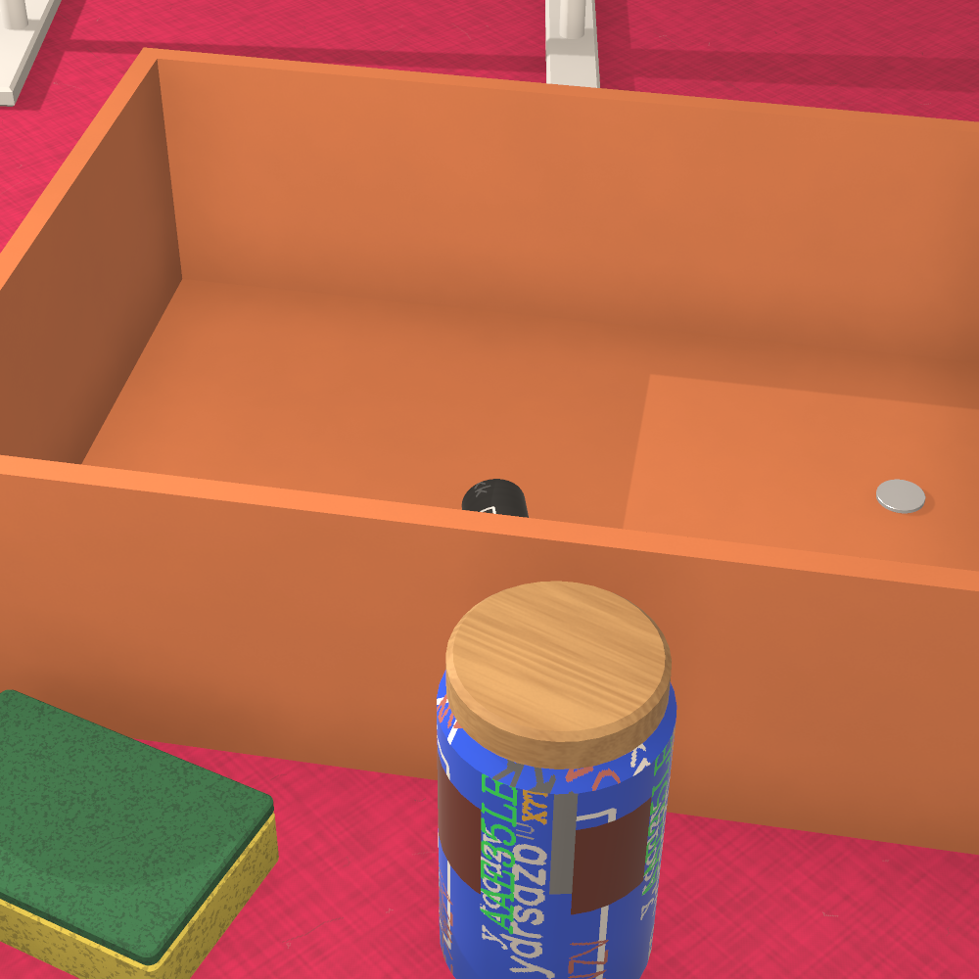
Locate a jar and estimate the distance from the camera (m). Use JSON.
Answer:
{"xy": [552, 784], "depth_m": 0.507}

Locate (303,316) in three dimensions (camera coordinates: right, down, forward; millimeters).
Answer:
(-88, -82, 877)

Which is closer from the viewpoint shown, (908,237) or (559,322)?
(908,237)

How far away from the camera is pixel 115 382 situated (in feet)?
2.69

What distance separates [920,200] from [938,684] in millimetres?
291

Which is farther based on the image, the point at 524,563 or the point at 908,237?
the point at 908,237

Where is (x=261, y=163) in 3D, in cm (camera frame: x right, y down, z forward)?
(-10.5, -15.0, 85.1)

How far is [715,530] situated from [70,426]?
27.1 cm

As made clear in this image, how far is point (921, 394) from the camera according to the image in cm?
83.4

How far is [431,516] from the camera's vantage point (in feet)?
1.92

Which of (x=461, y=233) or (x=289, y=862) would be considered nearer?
(x=289, y=862)

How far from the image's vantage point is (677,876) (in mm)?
627

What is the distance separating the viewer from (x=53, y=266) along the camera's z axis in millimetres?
732

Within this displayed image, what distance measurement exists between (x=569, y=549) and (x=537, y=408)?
0.820 feet

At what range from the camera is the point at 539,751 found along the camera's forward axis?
19.72 inches

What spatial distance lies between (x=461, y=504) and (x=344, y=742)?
14.9cm

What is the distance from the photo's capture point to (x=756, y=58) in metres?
1.09

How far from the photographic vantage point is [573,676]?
1.686ft
